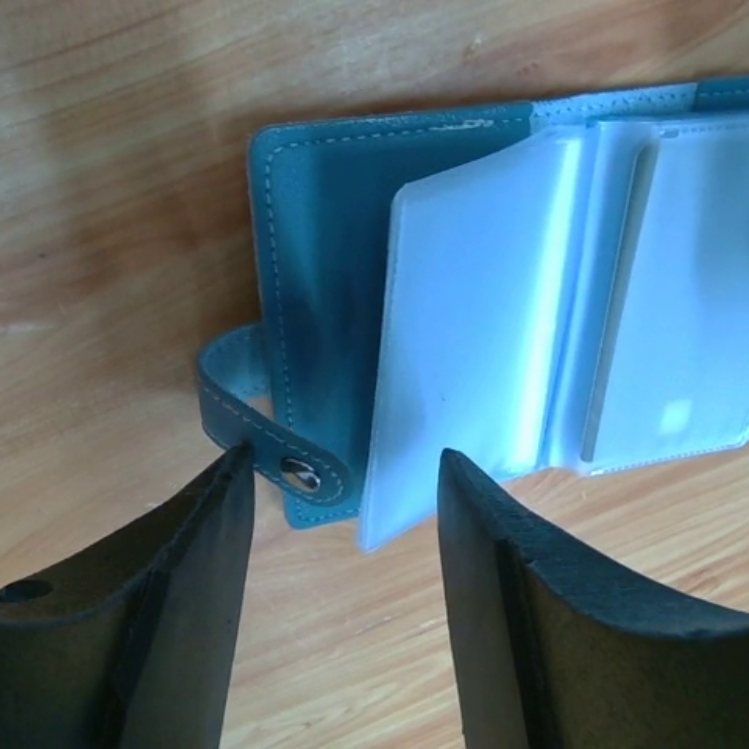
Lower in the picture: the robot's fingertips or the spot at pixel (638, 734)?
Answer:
the spot at pixel (638, 734)
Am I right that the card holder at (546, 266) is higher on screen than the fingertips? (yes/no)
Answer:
yes
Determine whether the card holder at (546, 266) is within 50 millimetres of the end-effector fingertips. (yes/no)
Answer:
no
